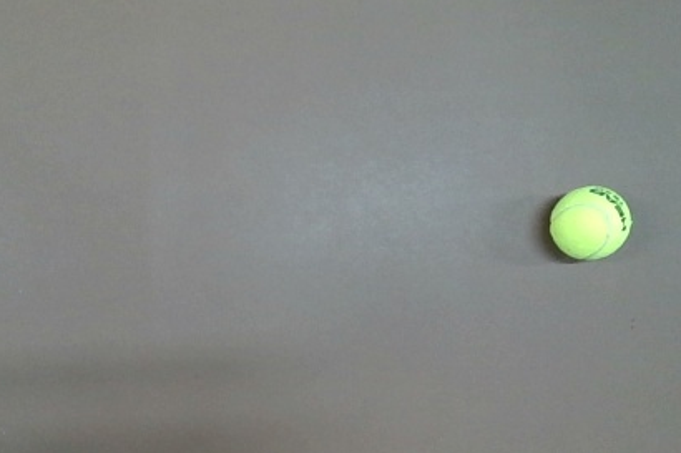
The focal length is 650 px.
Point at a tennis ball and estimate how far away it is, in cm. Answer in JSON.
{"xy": [592, 221], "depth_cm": 56.6}
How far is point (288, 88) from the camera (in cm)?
61.3
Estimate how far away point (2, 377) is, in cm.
64.9
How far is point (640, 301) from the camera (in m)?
0.622
